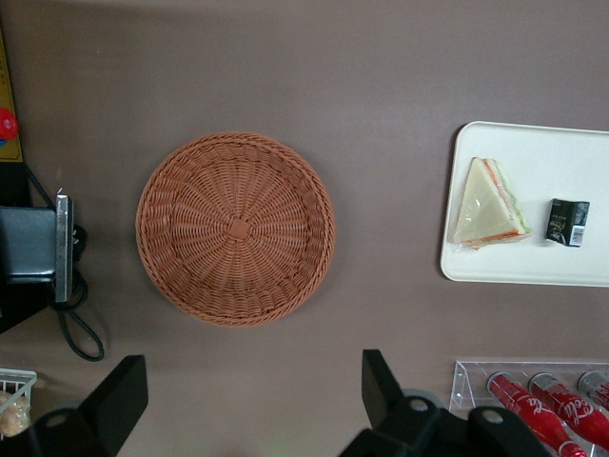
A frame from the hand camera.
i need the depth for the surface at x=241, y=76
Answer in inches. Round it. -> 22 in, roughly.
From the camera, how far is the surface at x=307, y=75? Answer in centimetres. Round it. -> It's 57 cm away.
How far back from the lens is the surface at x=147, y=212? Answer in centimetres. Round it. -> Its depth is about 54 cm.
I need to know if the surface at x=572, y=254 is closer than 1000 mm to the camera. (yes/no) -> Yes.
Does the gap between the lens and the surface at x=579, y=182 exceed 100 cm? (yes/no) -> No.
